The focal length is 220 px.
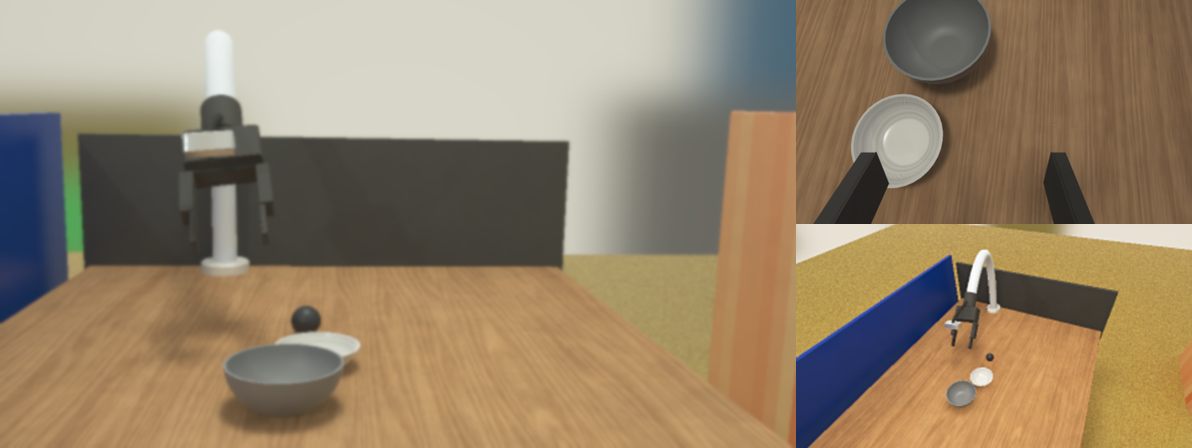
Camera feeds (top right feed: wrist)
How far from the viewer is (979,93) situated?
10.99 inches

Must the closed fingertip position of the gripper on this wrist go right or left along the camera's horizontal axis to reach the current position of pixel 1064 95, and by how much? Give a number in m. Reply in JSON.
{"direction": "right", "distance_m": 0.103}

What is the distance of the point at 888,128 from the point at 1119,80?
29.6cm

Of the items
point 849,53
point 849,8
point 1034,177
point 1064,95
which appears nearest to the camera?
point 1034,177

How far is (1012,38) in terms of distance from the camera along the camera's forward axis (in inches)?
11.72

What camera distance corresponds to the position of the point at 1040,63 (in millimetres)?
284

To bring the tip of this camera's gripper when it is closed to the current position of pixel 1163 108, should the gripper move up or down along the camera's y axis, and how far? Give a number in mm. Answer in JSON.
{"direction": "up", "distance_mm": 31}

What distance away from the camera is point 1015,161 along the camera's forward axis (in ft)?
0.828

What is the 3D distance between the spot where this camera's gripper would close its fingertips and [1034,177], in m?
0.160

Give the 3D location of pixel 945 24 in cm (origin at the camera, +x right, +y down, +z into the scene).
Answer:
(-6.8, -12.2, 30.1)

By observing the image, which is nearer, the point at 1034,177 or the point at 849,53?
the point at 1034,177

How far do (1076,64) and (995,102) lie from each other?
0.117m

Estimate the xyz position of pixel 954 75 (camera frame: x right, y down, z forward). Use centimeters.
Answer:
(-4.3, -3.9, 23.3)

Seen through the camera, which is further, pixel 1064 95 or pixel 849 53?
pixel 849 53

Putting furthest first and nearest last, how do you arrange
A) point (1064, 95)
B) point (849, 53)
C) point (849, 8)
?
1. point (849, 8)
2. point (849, 53)
3. point (1064, 95)

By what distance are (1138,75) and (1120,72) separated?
0.071ft

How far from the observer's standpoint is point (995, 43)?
0.298 metres

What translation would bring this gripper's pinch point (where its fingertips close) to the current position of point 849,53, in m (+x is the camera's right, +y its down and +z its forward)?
(-0.196, -0.113, 0.206)

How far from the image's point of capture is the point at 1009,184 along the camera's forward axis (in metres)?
0.246

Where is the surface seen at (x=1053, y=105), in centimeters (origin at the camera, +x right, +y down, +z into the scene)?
(7.3, -0.8, 26.7)

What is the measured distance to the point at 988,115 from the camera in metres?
0.270

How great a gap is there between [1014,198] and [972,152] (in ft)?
0.234

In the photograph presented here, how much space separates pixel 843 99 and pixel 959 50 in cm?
16.9

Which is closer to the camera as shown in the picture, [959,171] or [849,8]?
[959,171]

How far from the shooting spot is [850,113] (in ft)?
0.936

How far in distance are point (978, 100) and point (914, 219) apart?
0.157 metres

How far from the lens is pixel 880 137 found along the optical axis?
0.266 meters
